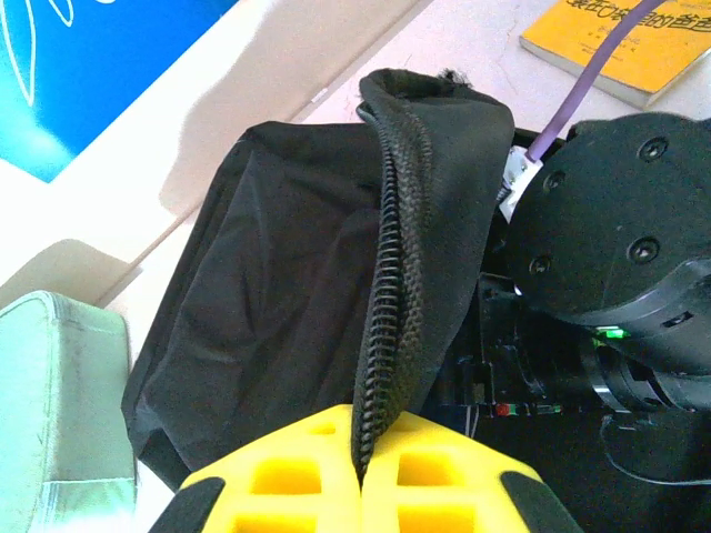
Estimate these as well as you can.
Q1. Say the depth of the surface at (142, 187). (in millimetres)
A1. 505 mm

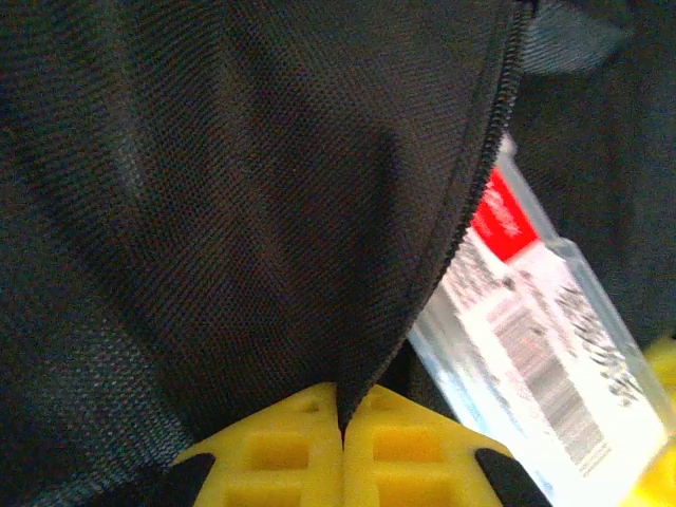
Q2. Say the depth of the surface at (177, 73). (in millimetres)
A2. 75 mm

